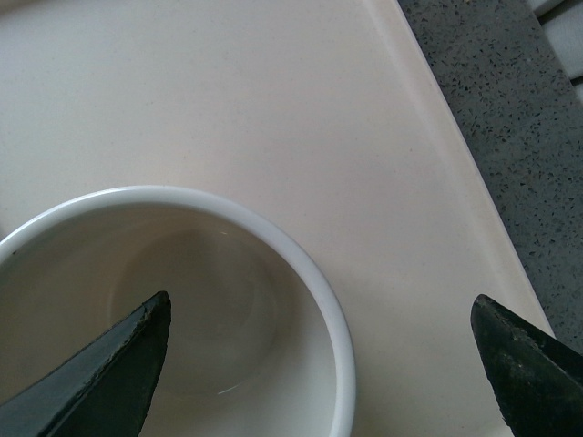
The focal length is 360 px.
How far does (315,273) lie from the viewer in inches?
3.34

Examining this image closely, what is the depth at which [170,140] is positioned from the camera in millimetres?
167

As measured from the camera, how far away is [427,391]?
0.585 ft

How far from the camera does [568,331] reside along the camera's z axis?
191mm

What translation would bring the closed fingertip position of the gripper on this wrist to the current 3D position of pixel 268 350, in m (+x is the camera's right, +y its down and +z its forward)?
(-0.019, 0.037, 0.068)

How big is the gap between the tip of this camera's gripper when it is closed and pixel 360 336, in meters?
0.085

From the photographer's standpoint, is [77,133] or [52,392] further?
[77,133]

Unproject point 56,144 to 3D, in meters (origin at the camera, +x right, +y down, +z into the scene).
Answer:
(-0.104, -0.035, 0.159)

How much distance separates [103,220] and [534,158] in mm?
209

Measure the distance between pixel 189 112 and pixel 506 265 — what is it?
0.173 meters

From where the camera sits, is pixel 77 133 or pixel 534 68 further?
pixel 534 68

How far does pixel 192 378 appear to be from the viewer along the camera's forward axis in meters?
0.162

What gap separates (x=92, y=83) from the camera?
0.163 metres

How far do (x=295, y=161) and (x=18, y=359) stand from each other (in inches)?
5.00

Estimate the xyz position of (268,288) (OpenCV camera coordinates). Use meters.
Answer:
(-0.011, 0.030, 0.169)

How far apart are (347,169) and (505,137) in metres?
0.090

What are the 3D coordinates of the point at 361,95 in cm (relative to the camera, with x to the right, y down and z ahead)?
(3.5, -6.4, 18.1)

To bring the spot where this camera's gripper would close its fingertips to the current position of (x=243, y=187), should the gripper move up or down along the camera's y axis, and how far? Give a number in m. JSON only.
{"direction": "up", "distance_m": 0.039}

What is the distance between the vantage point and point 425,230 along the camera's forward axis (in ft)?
0.597

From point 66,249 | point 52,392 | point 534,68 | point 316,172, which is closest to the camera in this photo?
point 52,392

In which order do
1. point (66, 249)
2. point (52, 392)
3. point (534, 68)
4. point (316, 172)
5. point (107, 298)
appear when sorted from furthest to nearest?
point (534, 68), point (316, 172), point (107, 298), point (66, 249), point (52, 392)

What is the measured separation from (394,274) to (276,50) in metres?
0.124

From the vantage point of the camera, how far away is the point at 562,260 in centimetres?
19.3

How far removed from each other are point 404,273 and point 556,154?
11.0cm

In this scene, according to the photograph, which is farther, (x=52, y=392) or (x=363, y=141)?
(x=363, y=141)

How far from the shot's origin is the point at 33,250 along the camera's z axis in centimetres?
8.3

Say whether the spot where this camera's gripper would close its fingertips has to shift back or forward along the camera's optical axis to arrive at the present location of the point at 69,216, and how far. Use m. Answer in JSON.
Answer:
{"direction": "back", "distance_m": 0.020}
